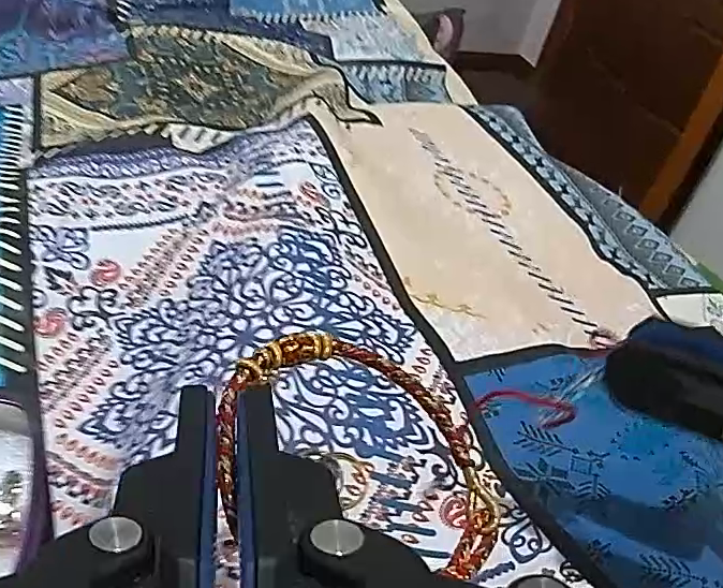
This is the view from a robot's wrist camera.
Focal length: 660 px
Estimate depth: the point at x=324, y=516.
9.0 centimeters

If I'm looking through this camera, how far away is the point at x=247, y=278?
26.2 centimeters

i need the depth for the point at x=495, y=50
224.6 centimeters

